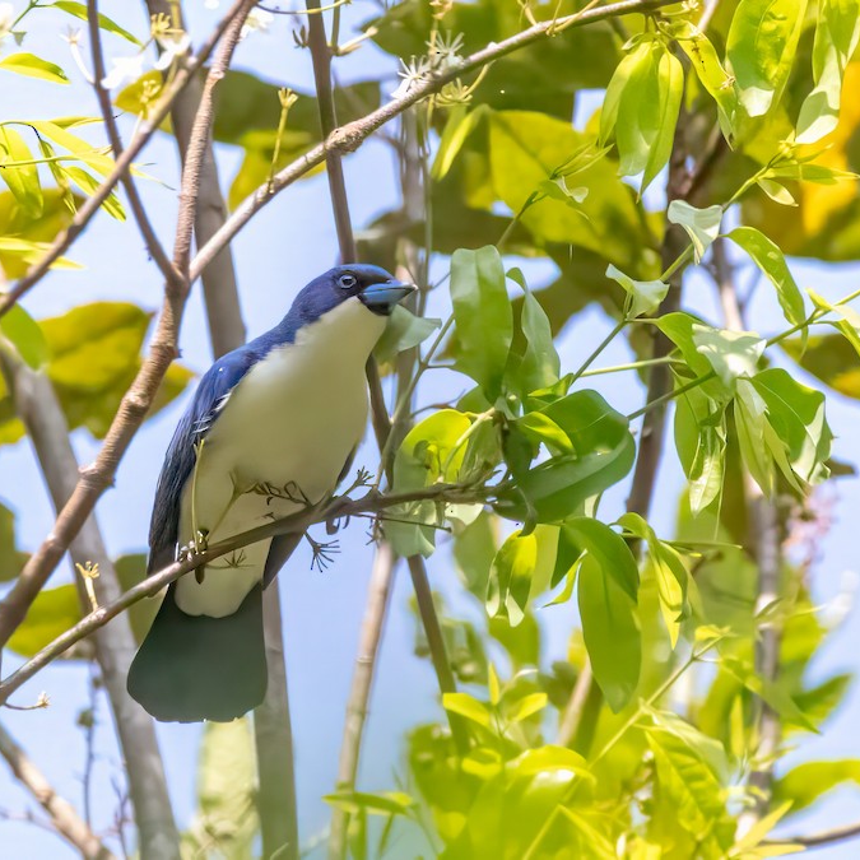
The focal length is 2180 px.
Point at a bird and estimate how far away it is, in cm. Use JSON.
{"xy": [252, 482], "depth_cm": 70.9}
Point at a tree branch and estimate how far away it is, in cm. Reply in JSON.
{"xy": [86, 542], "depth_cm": 73.7}
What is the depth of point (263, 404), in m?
0.70
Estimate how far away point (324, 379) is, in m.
0.70
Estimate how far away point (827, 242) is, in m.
0.87
